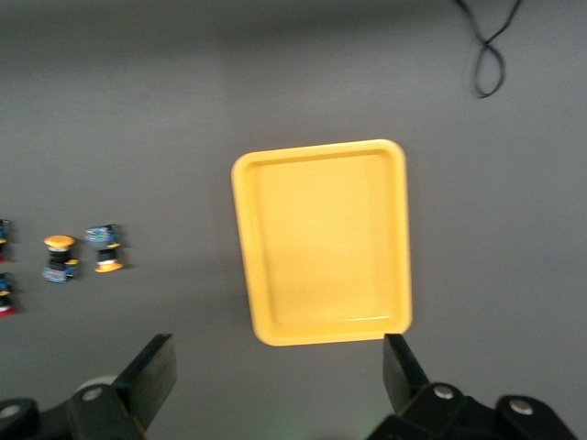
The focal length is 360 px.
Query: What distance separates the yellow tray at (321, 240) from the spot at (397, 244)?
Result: about 12.5cm
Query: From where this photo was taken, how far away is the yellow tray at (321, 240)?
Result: about 60.2cm
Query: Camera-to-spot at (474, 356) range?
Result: about 63.7cm
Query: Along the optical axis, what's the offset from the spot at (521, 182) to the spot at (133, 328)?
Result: about 9.5cm
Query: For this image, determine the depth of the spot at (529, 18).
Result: about 51.4cm
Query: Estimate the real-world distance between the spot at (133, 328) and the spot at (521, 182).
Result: about 72.3cm
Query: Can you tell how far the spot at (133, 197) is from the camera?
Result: about 60.5cm
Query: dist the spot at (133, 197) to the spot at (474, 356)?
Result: about 66.6cm
